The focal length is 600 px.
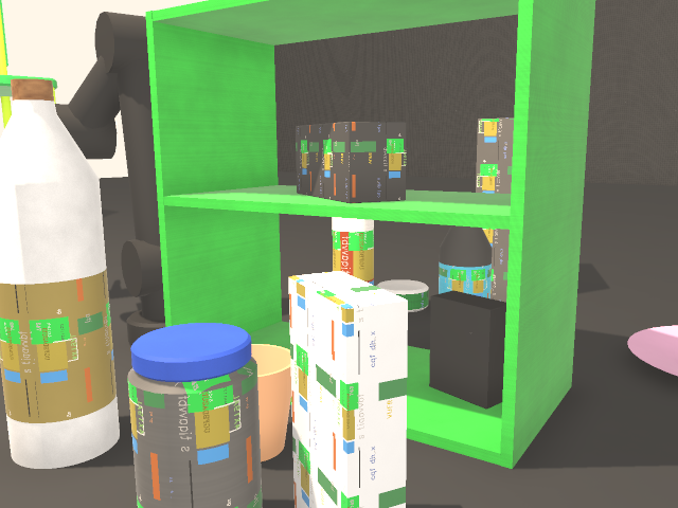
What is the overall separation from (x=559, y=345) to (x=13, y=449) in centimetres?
49.8

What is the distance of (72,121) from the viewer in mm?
780

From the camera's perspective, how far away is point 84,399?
49.7 cm

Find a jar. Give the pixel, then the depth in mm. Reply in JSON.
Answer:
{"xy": [195, 418], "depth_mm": 352}

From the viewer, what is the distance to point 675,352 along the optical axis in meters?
0.733

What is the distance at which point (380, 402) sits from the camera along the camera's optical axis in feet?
1.100

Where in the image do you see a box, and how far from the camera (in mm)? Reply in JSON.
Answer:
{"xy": [352, 161], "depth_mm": 555}

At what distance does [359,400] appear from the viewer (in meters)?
0.329

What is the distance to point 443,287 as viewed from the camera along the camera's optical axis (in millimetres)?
750

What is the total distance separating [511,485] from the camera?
0.462 metres

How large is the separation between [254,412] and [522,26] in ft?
1.060

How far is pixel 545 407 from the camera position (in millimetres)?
558

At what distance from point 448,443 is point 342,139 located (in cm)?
28.8

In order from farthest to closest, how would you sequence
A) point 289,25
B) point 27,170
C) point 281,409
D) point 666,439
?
point 289,25 > point 666,439 > point 281,409 > point 27,170

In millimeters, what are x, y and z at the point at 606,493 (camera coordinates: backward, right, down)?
(-450, 200, 179)

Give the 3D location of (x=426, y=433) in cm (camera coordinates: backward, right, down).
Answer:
(-52.5, 7.6, 15.6)

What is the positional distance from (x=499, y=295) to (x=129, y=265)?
0.566m

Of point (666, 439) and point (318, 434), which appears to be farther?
point (666, 439)

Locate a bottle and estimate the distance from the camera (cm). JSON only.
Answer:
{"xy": [52, 291], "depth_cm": 47.0}
